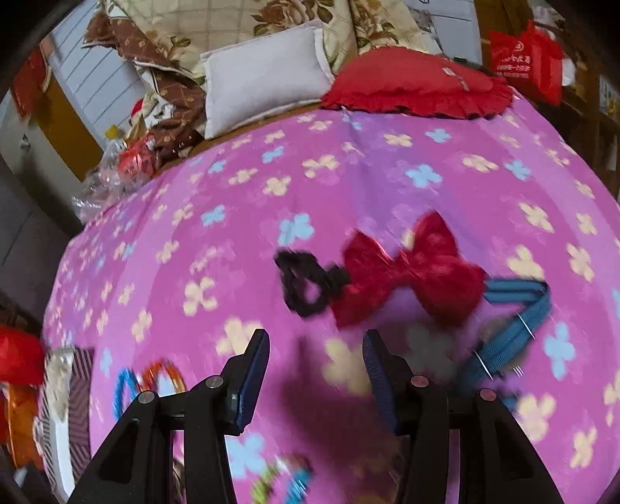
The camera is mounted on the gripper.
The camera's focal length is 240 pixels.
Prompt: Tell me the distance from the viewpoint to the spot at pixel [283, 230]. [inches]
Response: 9.0 inches.

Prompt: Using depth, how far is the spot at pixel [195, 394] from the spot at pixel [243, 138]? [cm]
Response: It comes to 47.9 centimetres.

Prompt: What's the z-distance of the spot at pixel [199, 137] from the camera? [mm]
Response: 606 millimetres or so.

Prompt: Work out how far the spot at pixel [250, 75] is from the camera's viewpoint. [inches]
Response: Maybe 19.3 inches.

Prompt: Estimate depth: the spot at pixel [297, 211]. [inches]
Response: Somewhere near 9.3 inches.

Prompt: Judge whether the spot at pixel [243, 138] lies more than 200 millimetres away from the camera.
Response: Yes

